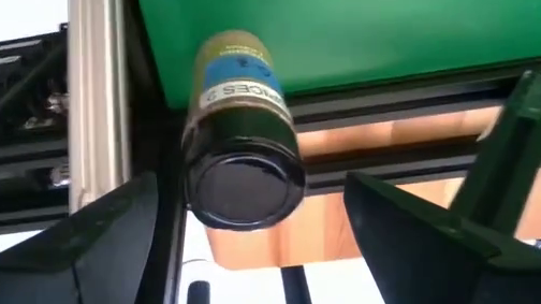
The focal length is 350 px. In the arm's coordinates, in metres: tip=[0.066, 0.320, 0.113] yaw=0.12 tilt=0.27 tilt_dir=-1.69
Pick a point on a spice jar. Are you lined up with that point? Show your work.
Spice jar: at (237, 97)
Spot straight below the gripper: (256, 164)
Error right in the image ≈ -0.007 m
Error up in the image ≈ 0.008 m
Image right, in the arm's axes = (cos(yaw), sin(yaw)) = (cos(0.12), sin(0.12)) = (0.993, 0.120)
Image up, in the arm's axes = (-sin(yaw), cos(yaw)) = (-0.120, 0.993)
Move = error right * image right + error up * image up = -0.007 * (0.993, 0.120) + 0.008 * (-0.120, 0.993) = (-0.008, 0.007) m
Target = tip + move = (0.066, 0.320) + (-0.008, 0.007) = (0.058, 0.327) m
Length of the move = sqrt((-0.008)^2 + 0.007^2) = 0.011 m
Lined up (within 0.02 m)? 0.011 < 0.02, so yes
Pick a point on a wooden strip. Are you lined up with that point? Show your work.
Wooden strip: at (391, 133)
Spot straight below the gripper: (256, 164)
Error right in the image ≈ 0.095 m
Error up in the image ≈ -0.061 m, after correcting for the viewing angle (in raw pixels, the point is above the landing spot)
Image right, in the arm's axes = (cos(yaw), sin(yaw)) = (cos(0.12), sin(0.12)) = (0.993, 0.120)
Image up, in the arm's axes = (-sin(yaw), cos(yaw)) = (-0.120, 0.993)
Move = error right * image right + error up * image up = 0.095 * (0.993, 0.120) + (-0.061) * (-0.120, 0.993) = (0.102, -0.049) m
Target = tip + move = (0.066, 0.320) + (0.102, -0.049) = (0.168, 0.271) m
Length of the move = sqrt(0.102^2 + (-0.049)^2) = 0.113 m
Lined up (within 0.02 m)? 0.113 >= 0.02, so no
